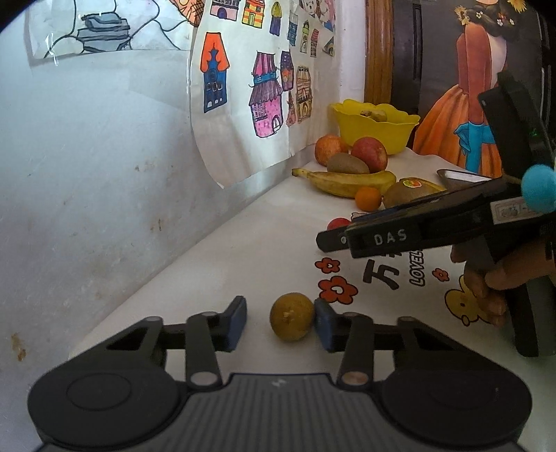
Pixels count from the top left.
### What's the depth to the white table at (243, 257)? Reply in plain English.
Approximately 22.6 centimeters.

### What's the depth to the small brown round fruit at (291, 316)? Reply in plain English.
Approximately 14.5 centimeters.

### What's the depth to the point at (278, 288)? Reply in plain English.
Approximately 19.6 centimeters.

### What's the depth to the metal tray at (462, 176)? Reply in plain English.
Approximately 45.3 centimeters.

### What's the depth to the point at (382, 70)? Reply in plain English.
Approximately 55.6 centimeters.

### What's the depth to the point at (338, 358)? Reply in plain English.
Approximately 14.5 centimeters.

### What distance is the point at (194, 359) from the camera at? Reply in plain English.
It's roughly 6.8 centimeters from the lens.

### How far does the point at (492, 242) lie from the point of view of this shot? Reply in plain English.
I'd estimate 11.3 centimeters.

